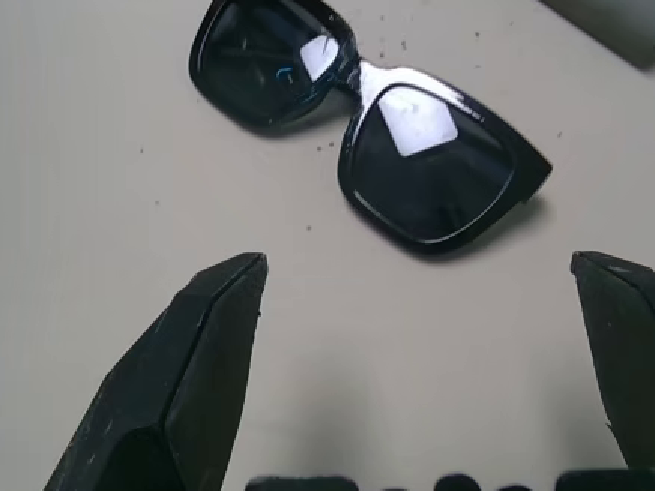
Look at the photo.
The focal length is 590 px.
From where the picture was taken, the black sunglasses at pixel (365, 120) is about 19.8 cm away.
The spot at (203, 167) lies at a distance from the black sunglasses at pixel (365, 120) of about 5.6 cm.
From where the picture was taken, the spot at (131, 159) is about 19.8 cm away.
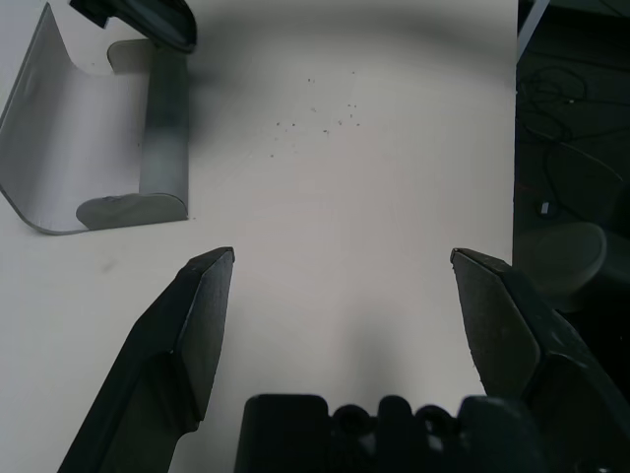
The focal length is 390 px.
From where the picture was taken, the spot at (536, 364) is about 7.7 cm away.
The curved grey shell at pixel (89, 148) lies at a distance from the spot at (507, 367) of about 26.3 cm.
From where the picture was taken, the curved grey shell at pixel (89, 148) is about 24.8 cm away.
